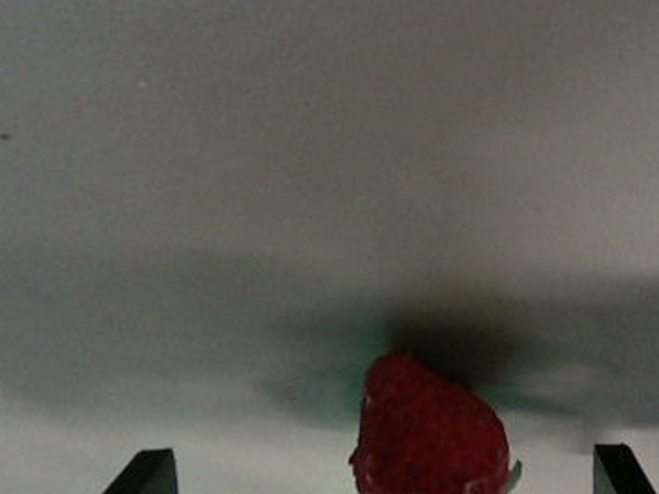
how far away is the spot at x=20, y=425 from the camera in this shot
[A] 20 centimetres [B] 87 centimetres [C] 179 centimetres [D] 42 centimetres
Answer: [A] 20 centimetres
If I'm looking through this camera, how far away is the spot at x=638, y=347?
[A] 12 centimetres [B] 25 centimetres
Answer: [A] 12 centimetres
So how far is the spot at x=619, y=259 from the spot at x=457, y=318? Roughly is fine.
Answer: 3 centimetres
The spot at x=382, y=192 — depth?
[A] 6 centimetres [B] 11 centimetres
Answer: [B] 11 centimetres
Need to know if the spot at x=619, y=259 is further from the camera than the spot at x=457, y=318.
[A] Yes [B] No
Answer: [B] No
